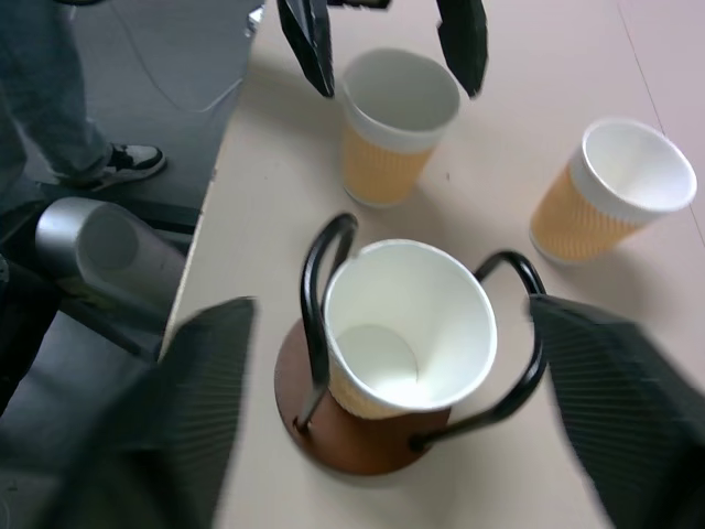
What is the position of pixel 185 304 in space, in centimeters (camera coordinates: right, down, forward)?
(-9.9, 2.5, 26.6)

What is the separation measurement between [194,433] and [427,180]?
0.30 metres

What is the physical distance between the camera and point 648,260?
335 mm

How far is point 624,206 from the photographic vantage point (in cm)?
25.5

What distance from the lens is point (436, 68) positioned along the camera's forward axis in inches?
10.65

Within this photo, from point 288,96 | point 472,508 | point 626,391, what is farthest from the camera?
point 288,96

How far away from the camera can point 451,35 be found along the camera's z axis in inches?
8.95

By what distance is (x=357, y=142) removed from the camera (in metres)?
0.27

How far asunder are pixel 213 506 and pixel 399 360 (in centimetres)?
20.1

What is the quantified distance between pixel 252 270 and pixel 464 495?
18.3 cm

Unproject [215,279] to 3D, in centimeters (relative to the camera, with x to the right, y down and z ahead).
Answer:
(-8.4, 1.0, 27.7)

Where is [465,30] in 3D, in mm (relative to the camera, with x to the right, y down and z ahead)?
(60, -118, 217)

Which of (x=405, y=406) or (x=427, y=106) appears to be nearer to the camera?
(x=405, y=406)

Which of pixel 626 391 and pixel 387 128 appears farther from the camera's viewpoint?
pixel 387 128

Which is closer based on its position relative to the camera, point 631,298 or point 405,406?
point 405,406

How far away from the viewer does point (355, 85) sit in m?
0.27

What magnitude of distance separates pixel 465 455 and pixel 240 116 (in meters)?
0.29

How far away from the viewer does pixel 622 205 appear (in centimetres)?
25.5

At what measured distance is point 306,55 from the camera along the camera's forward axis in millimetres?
185

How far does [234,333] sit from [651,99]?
19.98 inches

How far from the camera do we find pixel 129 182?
1211mm

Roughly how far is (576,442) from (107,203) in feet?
1.38

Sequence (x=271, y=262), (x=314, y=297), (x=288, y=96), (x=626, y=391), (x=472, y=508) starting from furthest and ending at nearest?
(x=288, y=96), (x=271, y=262), (x=472, y=508), (x=314, y=297), (x=626, y=391)
